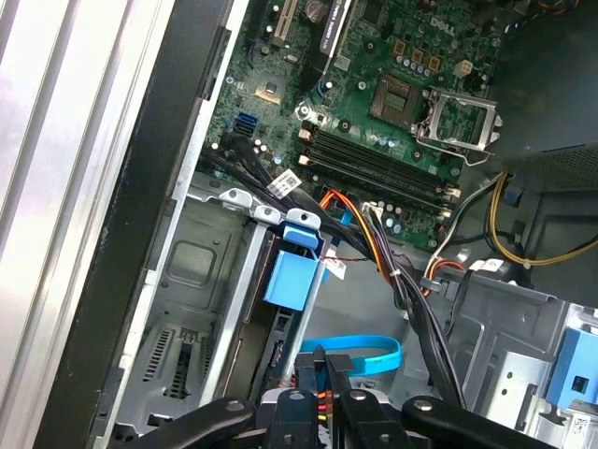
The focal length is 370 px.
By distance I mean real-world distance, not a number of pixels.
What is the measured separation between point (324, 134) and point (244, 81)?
0.261 ft

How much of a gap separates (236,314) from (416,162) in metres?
0.24

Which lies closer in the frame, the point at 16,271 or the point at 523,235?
the point at 16,271

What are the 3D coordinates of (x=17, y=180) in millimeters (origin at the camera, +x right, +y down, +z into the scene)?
(-224, -39, 293)

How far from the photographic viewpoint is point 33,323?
305mm

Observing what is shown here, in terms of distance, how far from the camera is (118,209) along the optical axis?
0.15m

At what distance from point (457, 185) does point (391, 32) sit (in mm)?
151

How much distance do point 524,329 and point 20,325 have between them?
381mm

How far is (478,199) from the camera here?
0.37 metres

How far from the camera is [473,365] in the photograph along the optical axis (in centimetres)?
27.1

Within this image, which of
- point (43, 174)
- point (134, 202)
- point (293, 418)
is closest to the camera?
point (293, 418)

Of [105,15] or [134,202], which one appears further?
[105,15]

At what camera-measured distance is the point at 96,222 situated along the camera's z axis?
0.488 ft

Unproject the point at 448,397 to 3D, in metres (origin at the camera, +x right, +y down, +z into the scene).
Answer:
(0.100, 0.111, 0.242)

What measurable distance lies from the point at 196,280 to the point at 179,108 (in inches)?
7.93

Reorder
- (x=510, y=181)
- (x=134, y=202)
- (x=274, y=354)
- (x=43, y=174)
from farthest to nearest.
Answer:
(x=510, y=181) → (x=43, y=174) → (x=274, y=354) → (x=134, y=202)

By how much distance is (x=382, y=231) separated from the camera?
0.29m

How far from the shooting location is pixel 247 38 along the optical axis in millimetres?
303

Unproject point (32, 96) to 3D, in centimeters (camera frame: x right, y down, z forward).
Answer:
(-21.0, -10.5, 29.1)

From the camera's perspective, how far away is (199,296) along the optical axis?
0.33 meters

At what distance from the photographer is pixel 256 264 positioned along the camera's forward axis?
18.3 cm

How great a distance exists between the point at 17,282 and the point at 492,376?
0.35m

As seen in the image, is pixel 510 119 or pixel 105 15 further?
pixel 510 119
